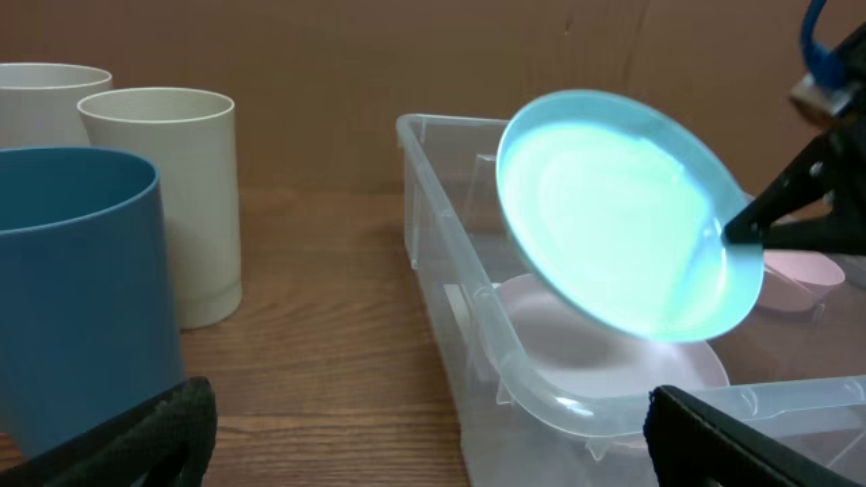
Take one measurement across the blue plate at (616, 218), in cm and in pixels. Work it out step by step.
True size ≈ 18.5 cm
Edges: (502, 136), (757, 298)
Size in the image = √((757 − 502)² + (298 − 136)²) = 302 px
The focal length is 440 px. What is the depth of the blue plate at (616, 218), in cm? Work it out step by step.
Distance from the camera = focal length × true size ÷ size in the image = 440 × 18.5 ÷ 302 = 27.0 cm
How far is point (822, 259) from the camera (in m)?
0.31
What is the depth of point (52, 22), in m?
0.47
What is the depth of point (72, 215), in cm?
24.0
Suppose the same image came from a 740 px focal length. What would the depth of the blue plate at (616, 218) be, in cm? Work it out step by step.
Distance from the camera = focal length × true size ÷ size in the image = 740 × 18.5 ÷ 302 = 45.3 cm
